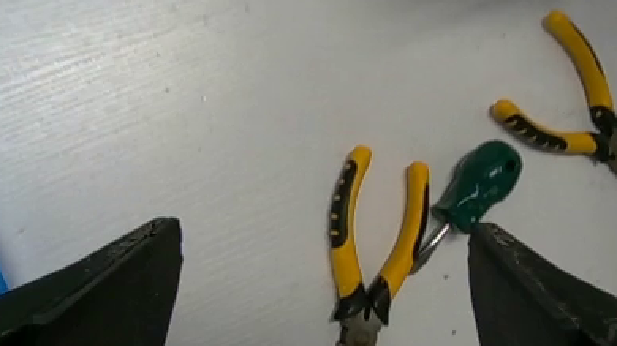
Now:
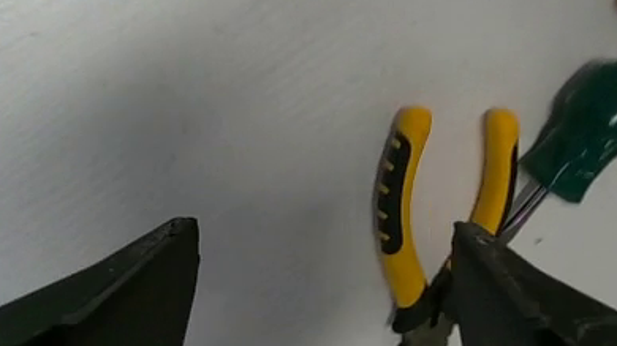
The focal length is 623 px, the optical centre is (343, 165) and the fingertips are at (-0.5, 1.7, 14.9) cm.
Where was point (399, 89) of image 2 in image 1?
[346, 141]
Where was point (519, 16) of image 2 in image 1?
[428, 109]
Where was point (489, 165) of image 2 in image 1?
[410, 200]
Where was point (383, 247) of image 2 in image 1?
[332, 242]
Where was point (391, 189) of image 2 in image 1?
[342, 197]
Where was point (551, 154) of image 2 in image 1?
[452, 195]
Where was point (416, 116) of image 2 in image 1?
[361, 150]
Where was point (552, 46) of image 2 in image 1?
[449, 133]
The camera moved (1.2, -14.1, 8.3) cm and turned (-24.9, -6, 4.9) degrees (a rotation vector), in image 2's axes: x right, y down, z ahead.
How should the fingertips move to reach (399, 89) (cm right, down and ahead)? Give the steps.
Same point in image 1: (346, 141)
Lens distortion: small
Without the rotation = (346, 141) rotated by (24.9, 6, -4.9) degrees = (402, -158)
Disparity in y = -158 - 89 = -247 px
Pixels from centre = -158 - 165 = -323 px
Depth = (focal length * move down - pixels from centre * move ahead) / disparity = (623 * (-14.1) - (-323) * 8.3) / (-247) = (-8784.3 - (-2680.9)) / (-247) = -6103.4 / (-247) = 24.7 cm
Right of the camera = (x - centre x) * depth / focal length = (399 - 343) * 24.7 / 623 = 2.2 cm
Down from the camera = (y - centre y) * depth / focal length = (89 - 165) * 24.7 / 623 = -3.0 cm
From the fingertips = (right, down, depth) - fingertips = (2.2, -3.0, 24.7) - (-0.5, 1.7, 14.9) = (2.7, -4.7, 9.8) cm
Would the fingertips close on that exact spot? no
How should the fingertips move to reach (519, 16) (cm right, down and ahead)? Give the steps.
Same point in image 1: (428, 109)
Lens distortion: small
Without the rotation = (428, 109) rotated by (24.9, 6, -4.9) degrees = (496, -212)
Disparity in y = -212 - 16 = -228 px
Pixels from centre = -212 - 165 = -377 px
Depth = (focal length * move down - pixels from centre * move ahead) / disparity = (623 * (-14.1) - (-377) * 8.3) / (-228) = (-8784.3 - (-3129.1)) / (-228) = -5655.2 / (-228) = 24.8 cm
Right of the camera = (x - centre x) * depth / focal length = (519 - 343) * 24.8 / 623 = 7.0 cm
Down from the camera = (y - centre y) * depth / focal length = (16 - 165) * 24.8 / 623 = -5.9 cm
From the fingertips = (right, down, depth) - fingertips = (7.0, -5.9, 24.8) - (-0.5, 1.7, 14.9) = (7.5, -7.6, 9.9) cm
Would the fingertips close on that exact spot? no
